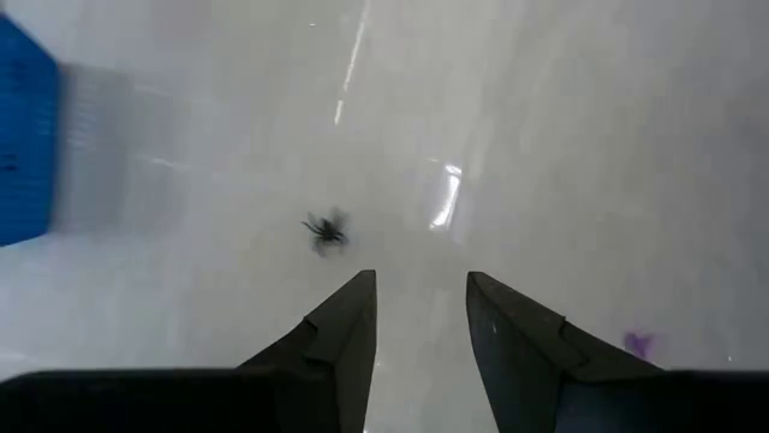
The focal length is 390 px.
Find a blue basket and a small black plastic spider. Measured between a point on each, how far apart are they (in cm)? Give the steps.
Blue basket: pixel (28, 65), depth ≈ 24.3 cm
Small black plastic spider: pixel (329, 236), depth ≈ 27.3 cm
Offset in the image plane ≈ 21.5 cm
Depth offset = 27.3 - 24.3 = 3.0 cm
Straight-line distance = sqrt(offset in the image plane^2 + depth offset^2) = sqrt(21.5^2 + 3.0^2) = 21.7 cm
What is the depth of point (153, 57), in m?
0.275
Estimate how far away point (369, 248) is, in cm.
27.4
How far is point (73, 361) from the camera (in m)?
0.270
